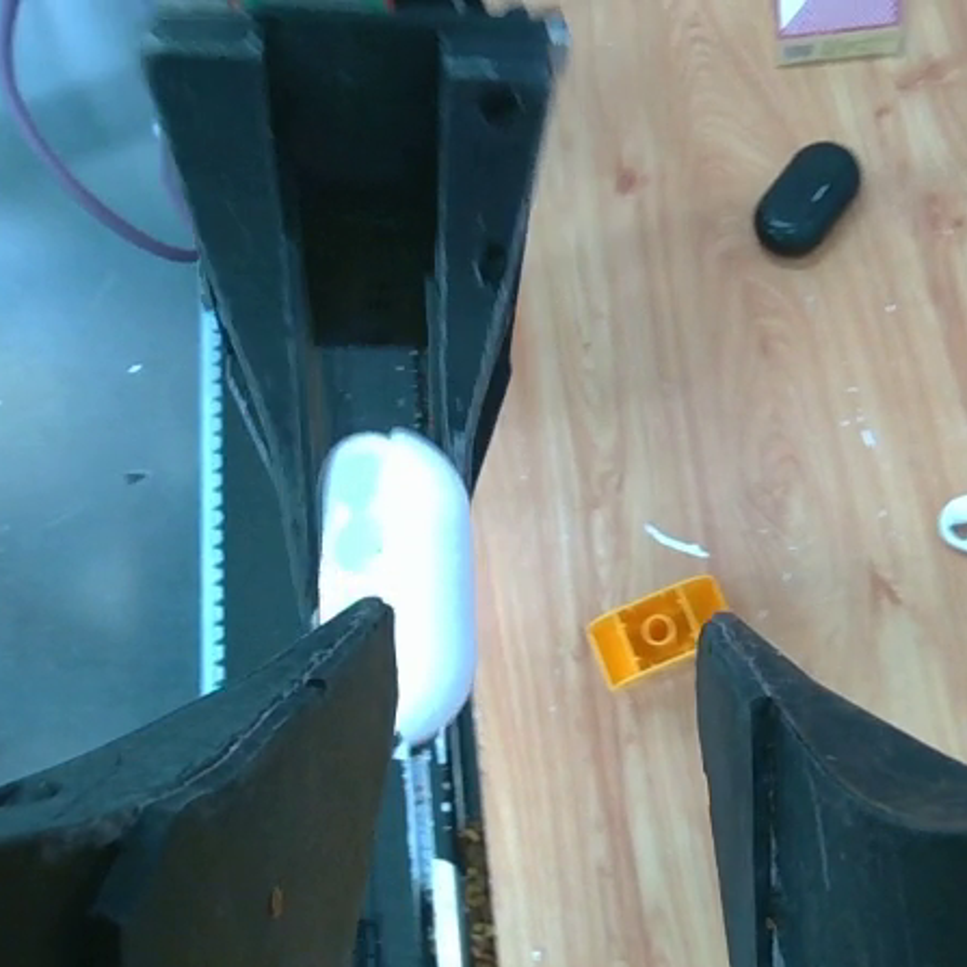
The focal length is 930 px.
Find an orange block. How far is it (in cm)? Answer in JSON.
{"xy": [645, 637], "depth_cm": 40.8}
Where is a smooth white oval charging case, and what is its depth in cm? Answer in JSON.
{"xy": [396, 498], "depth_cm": 19.7}
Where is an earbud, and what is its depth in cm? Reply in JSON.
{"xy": [963, 509], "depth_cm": 42.8}
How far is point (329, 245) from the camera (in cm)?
21.8
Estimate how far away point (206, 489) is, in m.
0.513
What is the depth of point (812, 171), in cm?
47.1
